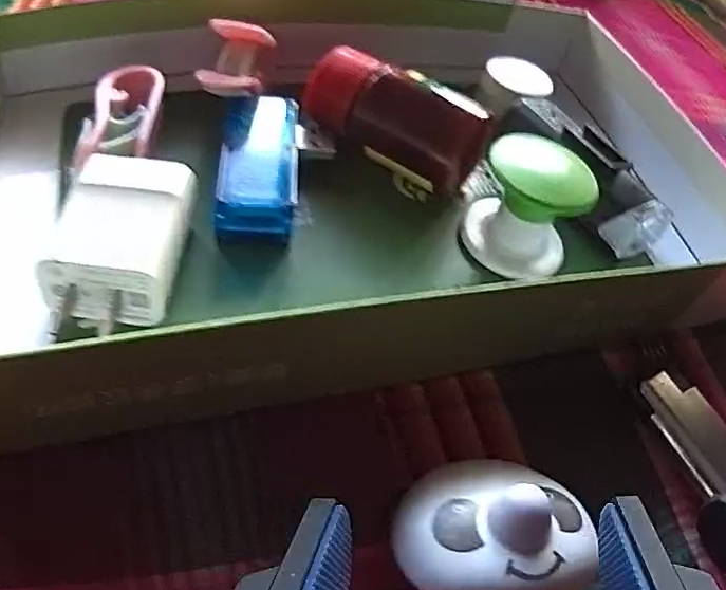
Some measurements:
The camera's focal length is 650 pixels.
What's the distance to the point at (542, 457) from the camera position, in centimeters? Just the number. 15.4
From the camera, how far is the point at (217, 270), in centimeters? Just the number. 17.2
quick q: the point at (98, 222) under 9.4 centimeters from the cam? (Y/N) N
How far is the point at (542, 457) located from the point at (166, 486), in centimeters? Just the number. 9.1
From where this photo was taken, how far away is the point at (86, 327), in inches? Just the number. 6.0
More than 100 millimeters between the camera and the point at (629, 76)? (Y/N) Y
